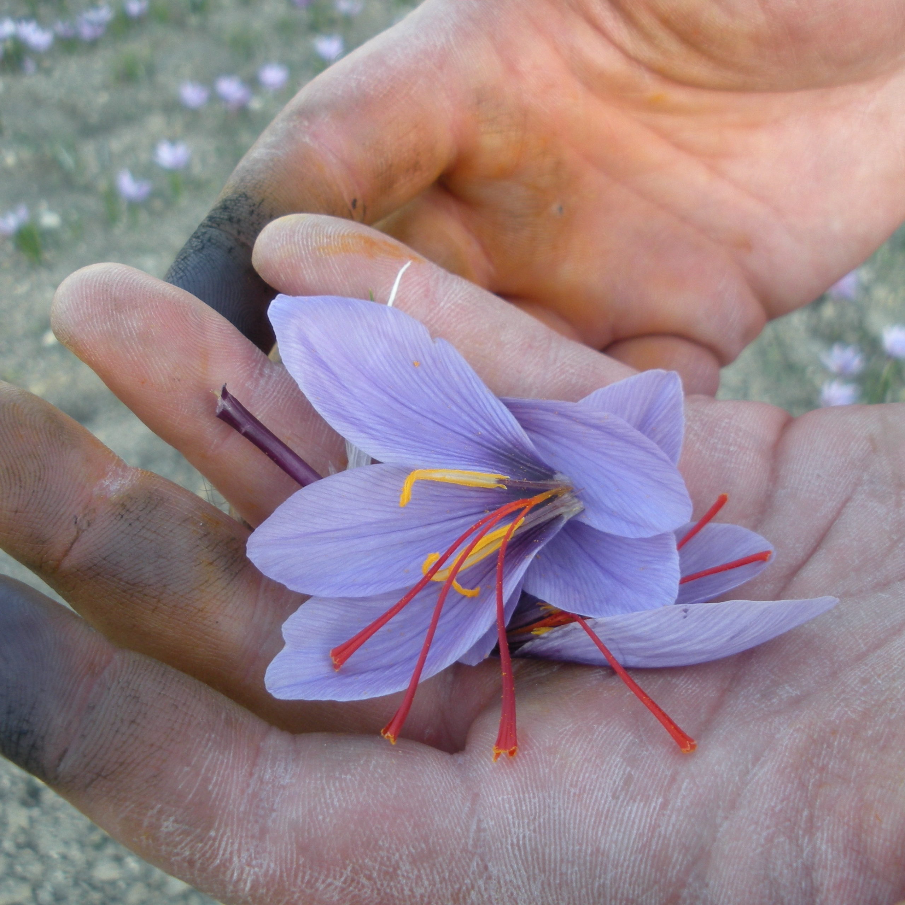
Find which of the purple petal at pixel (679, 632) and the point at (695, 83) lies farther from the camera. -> the point at (695, 83)
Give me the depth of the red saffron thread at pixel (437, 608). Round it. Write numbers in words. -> eighteen centimetres
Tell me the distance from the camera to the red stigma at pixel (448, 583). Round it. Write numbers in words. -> eighteen centimetres
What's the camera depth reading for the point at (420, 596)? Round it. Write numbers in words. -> nineteen centimetres
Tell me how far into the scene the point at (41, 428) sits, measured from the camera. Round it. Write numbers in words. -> eighteen centimetres
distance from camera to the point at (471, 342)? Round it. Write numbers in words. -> twenty-two centimetres
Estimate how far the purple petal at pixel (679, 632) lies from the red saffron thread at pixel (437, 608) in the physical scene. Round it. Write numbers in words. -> three centimetres
